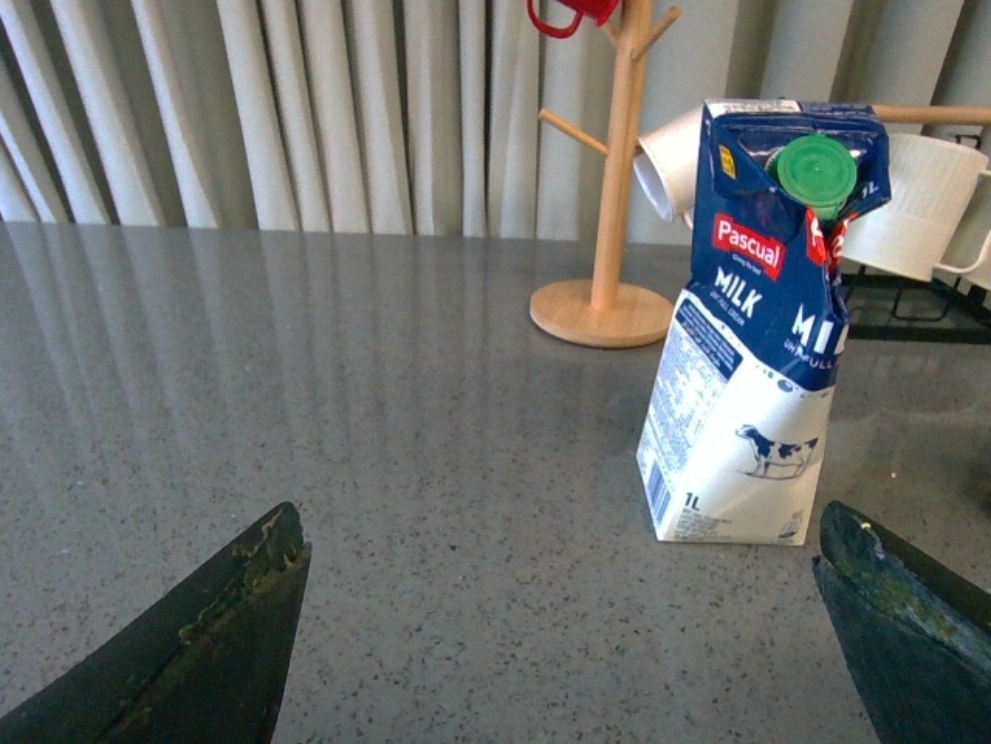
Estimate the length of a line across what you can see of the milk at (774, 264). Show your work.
Physical size ≈ 19.5 cm
Edges: (721, 541), (805, 106)
Size in the image = √((805 − 721)² + (541 − 106)²) = 443 px
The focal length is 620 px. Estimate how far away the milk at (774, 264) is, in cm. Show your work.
Distance from the camera = focal length × physical size ÷ size in the image = 620 × 19.5 ÷ 443 = 27.3 cm
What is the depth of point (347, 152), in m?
0.688
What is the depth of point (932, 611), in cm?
7.5
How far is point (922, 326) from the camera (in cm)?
54.6
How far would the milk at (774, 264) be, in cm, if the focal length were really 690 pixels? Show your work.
Distance from the camera = focal length × physical size ÷ size in the image = 690 × 19.5 ÷ 443 = 30.4 cm
